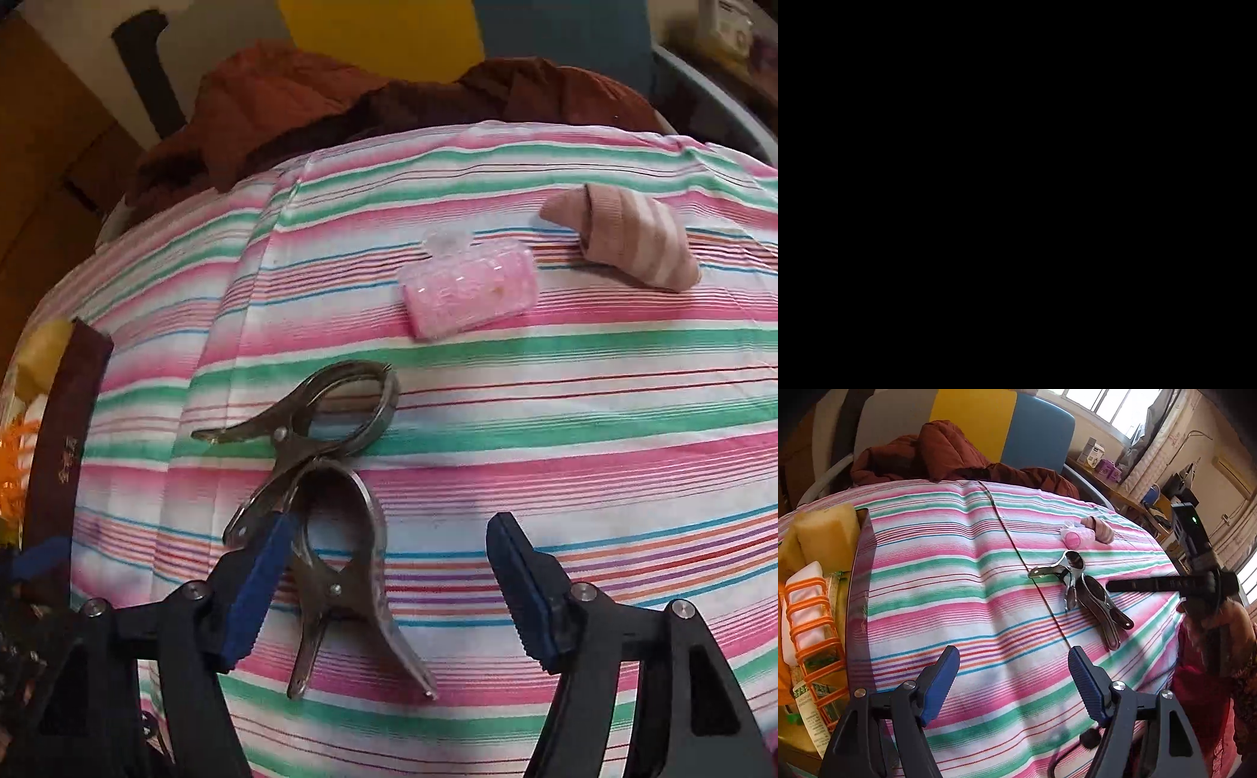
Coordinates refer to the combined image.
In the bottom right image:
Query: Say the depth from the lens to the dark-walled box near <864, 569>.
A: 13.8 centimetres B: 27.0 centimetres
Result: A
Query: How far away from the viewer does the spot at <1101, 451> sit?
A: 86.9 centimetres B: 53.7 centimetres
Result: A
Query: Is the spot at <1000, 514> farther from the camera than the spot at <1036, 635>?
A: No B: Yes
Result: B
